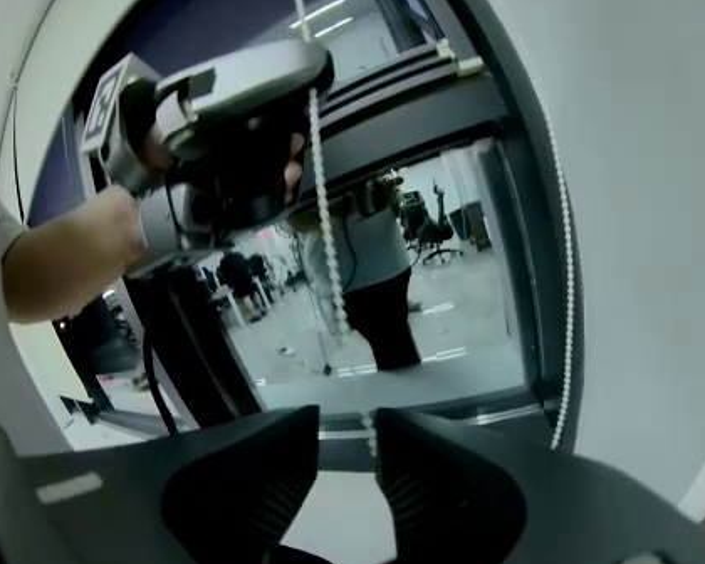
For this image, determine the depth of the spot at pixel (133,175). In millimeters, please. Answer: 118 mm.
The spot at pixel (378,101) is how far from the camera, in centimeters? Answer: 30.9 cm.
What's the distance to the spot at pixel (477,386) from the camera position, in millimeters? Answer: 623 mm.
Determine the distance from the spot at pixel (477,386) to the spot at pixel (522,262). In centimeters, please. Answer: 37.5 cm.
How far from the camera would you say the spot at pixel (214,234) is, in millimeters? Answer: 165 mm.
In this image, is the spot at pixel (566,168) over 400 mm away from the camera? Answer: No.
